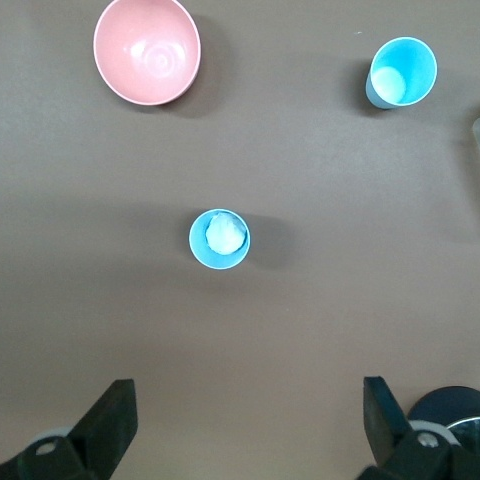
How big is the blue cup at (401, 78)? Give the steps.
Actual size ≈ 8.7 cm
Endpoints: (401, 37), (401, 106)
Size in the image = 106 - 37 = 69 px
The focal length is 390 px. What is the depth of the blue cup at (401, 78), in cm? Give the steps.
Depth = focal length × actual size / size in the image = 390 × 8.7 / 69 = 49.2 cm
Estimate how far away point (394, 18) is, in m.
0.51
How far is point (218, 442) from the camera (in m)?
0.63
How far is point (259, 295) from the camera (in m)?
0.58
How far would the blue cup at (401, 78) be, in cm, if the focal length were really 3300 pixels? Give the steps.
Depth = focal length × actual size / size in the image = 3300 × 8.7 / 69 = 416.1 cm
